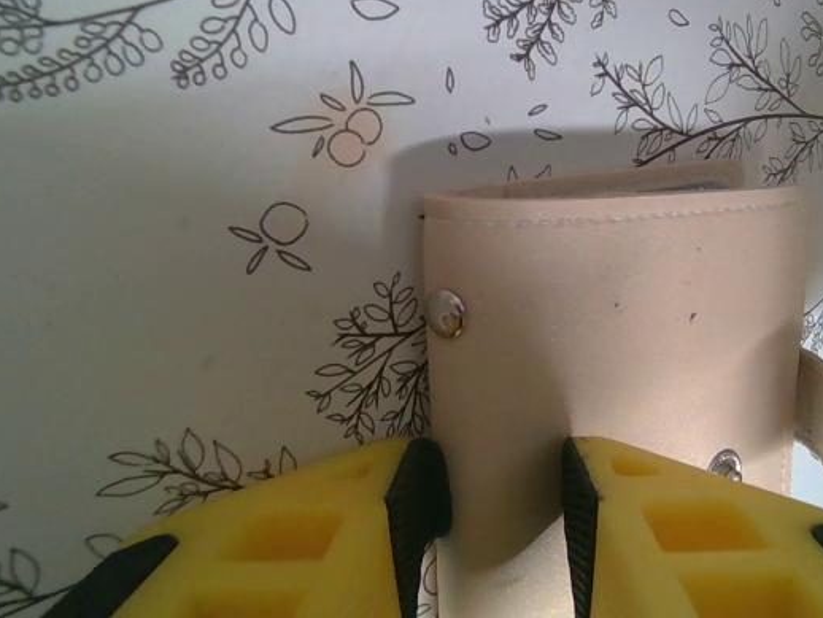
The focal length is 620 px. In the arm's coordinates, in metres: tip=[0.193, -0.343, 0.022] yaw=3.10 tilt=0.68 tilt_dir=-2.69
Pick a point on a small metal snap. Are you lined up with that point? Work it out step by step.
Small metal snap: at (445, 309)
Spot straight below the gripper: (492, 464)
Offset right in the picture ≈ -0.008 m
Offset up in the picture ≈ 0.026 m
Picture right, in the arm's axes = (cos(yaw), sin(yaw)) = (cos(3.10), sin(3.10)) = (-0.999, 0.042)
Picture up, in the arm's axes = (-sin(yaw), cos(yaw)) = (-0.042, -0.999)
Move = offset right × picture right + offset up × picture up = -0.008 × (-0.999, 0.042) + 0.026 × (-0.042, -0.999) = (0.007, -0.026) m
Goal = tip + move = (0.193, -0.343) + (0.007, -0.026) = (0.200, -0.369) m
Length of the move = √(0.007² + (-0.026)²) = 0.027 m
Lined up (within 0.02 m)? 0.027 ≥ 0.02, so no
